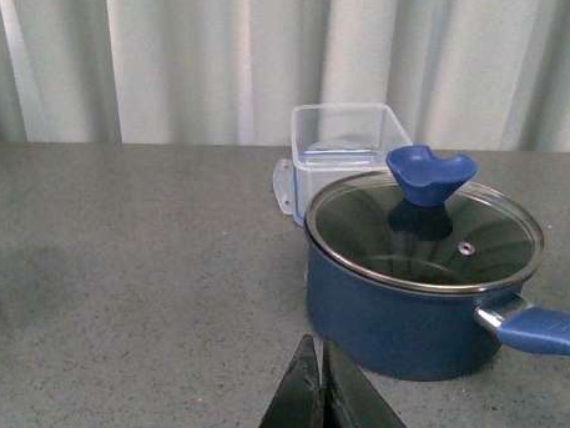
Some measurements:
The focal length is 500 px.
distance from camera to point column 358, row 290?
around 328 millimetres
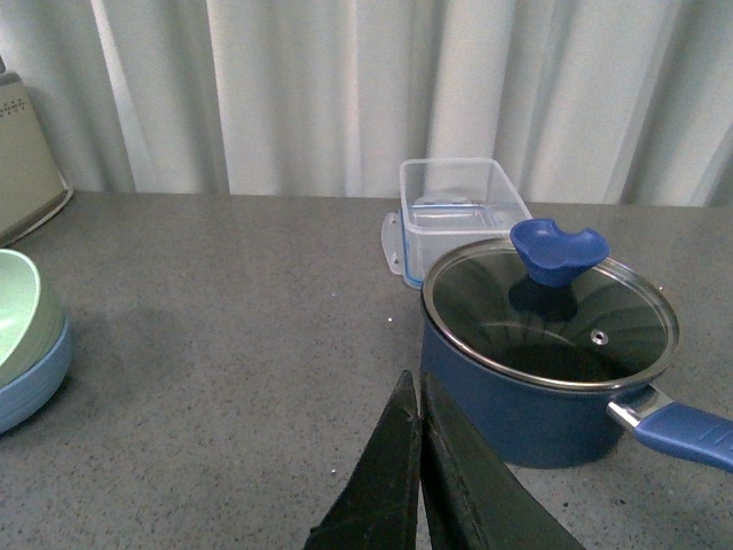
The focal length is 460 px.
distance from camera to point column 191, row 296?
around 484 millimetres
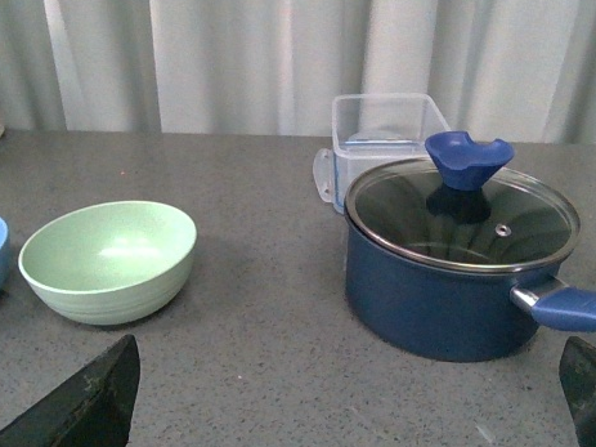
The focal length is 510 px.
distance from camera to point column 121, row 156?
around 710 millimetres
